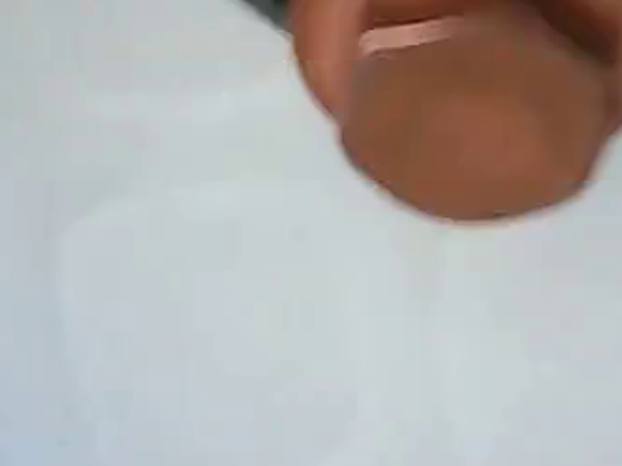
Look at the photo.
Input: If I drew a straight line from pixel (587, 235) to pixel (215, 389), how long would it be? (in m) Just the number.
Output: 0.123
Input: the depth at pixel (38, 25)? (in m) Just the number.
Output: 0.248
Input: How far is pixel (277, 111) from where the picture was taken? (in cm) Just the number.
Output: 25.6
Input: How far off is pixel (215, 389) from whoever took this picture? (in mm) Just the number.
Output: 245
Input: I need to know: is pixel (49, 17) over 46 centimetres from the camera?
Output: no
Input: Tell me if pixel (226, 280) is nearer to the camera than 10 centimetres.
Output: no
